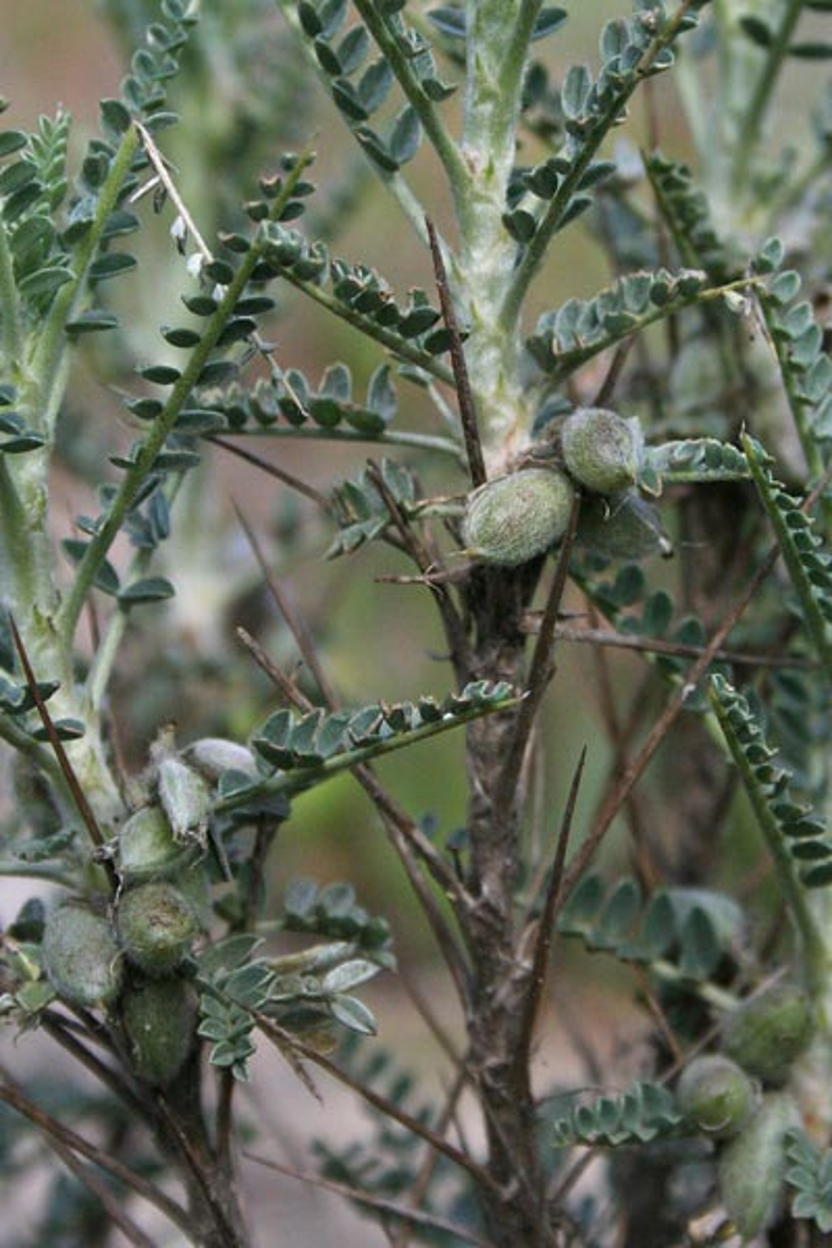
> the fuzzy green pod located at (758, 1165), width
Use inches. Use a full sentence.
From the image, the width of the fuzzy green pod located at (758, 1165) is estimated at 0.3 inches.
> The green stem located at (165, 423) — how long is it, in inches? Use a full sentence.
Judging from the image, the green stem located at (165, 423) is about 2.4 inches long.
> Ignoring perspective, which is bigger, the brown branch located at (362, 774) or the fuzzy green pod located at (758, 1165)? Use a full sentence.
In reality, between the brown branch located at (362, 774) and the fuzzy green pod located at (758, 1165), the bigger object is the brown branch.
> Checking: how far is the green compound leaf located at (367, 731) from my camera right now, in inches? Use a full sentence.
The depth of the green compound leaf located at (367, 731) is 11.0 inches.
